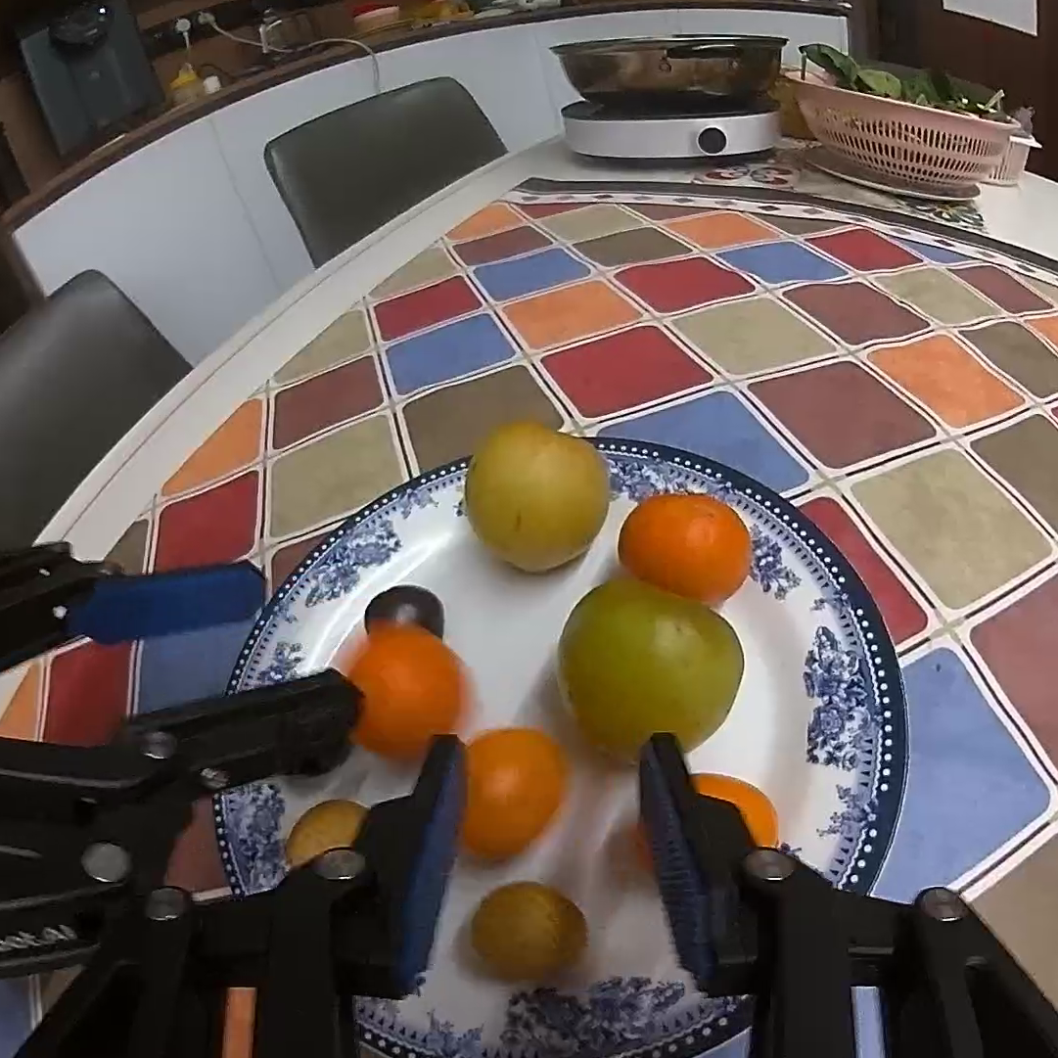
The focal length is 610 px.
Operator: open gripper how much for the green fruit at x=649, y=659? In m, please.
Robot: 0.045 meters
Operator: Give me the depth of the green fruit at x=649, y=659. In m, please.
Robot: 0.136 meters
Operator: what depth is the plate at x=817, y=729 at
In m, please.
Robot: 0.153 meters
